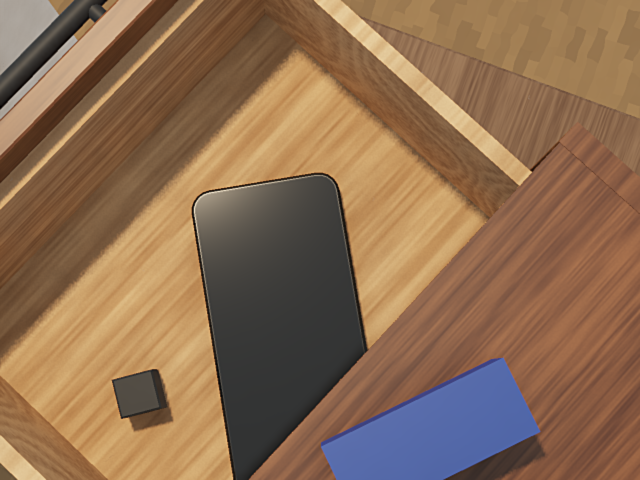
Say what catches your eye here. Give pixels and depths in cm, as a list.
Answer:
- phone (276, 305): 58.5 cm

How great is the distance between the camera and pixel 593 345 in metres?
0.46

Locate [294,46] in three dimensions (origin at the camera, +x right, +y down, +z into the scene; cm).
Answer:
(-1.3, -10.1, 60.9)

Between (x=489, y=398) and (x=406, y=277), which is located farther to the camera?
(x=406, y=277)

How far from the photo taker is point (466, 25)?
5.394 ft

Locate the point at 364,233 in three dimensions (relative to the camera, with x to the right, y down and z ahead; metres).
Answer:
(0.023, -0.003, 0.598)

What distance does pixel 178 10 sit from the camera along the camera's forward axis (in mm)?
513

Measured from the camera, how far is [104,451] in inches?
23.04

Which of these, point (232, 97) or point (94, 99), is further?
point (232, 97)

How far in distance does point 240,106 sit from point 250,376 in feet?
0.46

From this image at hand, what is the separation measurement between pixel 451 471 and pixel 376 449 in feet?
0.09

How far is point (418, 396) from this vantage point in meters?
0.45

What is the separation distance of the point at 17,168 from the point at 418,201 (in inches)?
8.04

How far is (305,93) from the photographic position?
1.989 ft

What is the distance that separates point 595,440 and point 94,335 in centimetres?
26.1

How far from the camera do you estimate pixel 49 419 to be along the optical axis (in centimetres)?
58.7

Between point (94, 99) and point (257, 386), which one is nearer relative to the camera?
point (94, 99)

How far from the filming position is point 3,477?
5.162 feet
